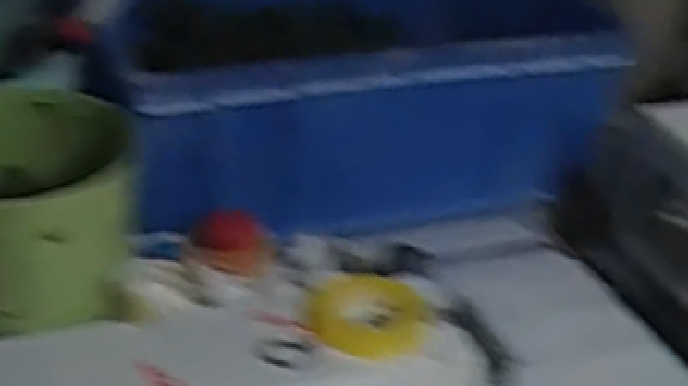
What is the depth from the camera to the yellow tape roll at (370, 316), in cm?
51.5
